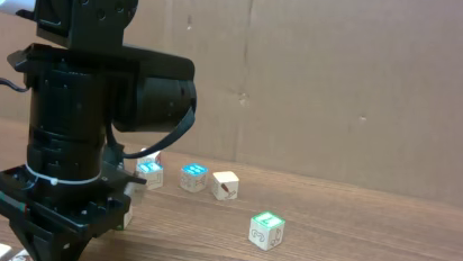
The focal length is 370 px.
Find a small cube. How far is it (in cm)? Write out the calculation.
Position in the image: (266, 224)
Opposite edges: (258, 246), (273, 215)
Apparent size = √((273 − 258)² + (246 − 215)²) = 34 px
Physical size ≈ 3.9 cm
Depth = focal length × physical size ÷ apparent size = 370 × 3.9 ÷ 34 = 42.4 cm
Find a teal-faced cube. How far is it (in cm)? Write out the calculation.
Position in the image: (194, 172)
Opposite edges: (193, 163), (193, 191)
Apparent size = 191 − 163 = 28 px
Physical size ≈ 4.2 cm
Depth = focal length × physical size ÷ apparent size = 370 × 4.2 ÷ 28 = 55.5 cm
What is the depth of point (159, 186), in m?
0.549
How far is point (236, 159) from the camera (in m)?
0.657
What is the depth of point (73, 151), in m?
0.270
